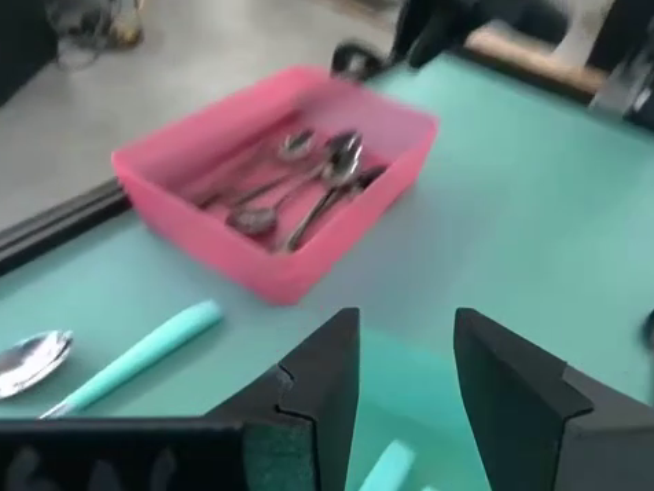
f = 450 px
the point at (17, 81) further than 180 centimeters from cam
Yep.
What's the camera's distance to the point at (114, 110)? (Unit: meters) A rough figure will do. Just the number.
2.27
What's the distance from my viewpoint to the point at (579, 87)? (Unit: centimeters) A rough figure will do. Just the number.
67
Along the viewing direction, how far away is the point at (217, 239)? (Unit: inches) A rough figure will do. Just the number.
14
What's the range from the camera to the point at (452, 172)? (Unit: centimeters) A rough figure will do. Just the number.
50
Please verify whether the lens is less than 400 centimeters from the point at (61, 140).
Yep.
